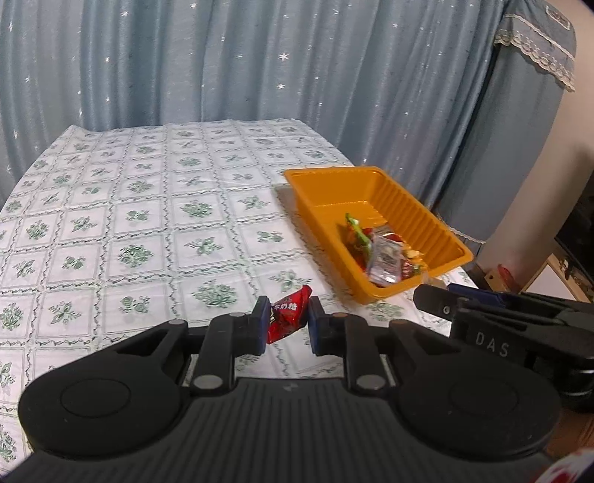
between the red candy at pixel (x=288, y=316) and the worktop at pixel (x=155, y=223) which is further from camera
the worktop
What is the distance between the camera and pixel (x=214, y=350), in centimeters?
Roughly 7.5 cm.
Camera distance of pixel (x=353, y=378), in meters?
Maybe 0.063 m.
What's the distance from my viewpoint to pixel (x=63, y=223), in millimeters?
Somewhere near 346 mm.
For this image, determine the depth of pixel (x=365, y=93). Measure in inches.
Roughly 36.8 in from the viewpoint.
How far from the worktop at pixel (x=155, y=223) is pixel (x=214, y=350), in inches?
They're about 15.0 in apart.
